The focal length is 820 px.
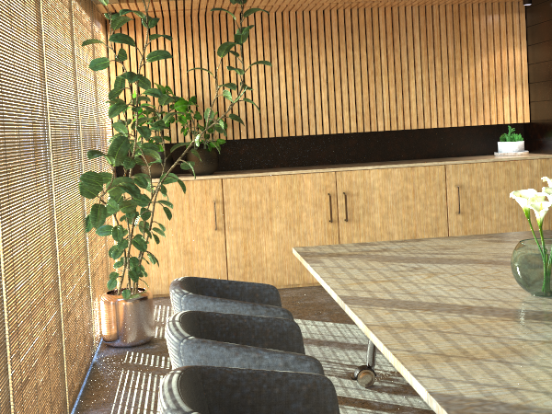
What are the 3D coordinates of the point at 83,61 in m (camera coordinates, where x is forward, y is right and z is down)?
(6.81, -1.63, -1.23)

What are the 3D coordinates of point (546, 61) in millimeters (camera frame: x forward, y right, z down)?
(9154, 3030, -1639)

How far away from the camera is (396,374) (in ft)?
18.8

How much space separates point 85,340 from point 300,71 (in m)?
4.51

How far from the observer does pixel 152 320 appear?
6904mm

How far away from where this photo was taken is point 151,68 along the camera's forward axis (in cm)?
932

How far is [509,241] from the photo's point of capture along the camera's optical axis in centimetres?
535

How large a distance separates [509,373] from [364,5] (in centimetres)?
698

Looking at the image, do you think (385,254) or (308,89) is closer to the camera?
(385,254)

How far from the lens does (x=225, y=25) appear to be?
30.1ft

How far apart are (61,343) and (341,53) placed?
217 inches

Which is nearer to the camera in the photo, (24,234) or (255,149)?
(24,234)

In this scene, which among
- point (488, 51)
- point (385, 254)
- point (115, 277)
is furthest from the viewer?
point (488, 51)

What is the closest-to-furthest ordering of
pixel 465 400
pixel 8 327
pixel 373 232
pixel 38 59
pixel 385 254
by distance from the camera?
pixel 465 400 → pixel 8 327 → pixel 38 59 → pixel 385 254 → pixel 373 232

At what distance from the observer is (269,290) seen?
4.82m

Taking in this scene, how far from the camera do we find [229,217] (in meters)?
8.77

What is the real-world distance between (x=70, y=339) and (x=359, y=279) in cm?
206

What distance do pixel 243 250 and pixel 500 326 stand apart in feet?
18.8

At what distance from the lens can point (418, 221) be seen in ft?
29.6

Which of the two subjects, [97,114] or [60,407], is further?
[97,114]

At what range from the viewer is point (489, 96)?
379 inches

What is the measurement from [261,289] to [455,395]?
242 cm

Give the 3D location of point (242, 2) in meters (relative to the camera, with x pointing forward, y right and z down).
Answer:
(6.58, -0.27, -1.67)
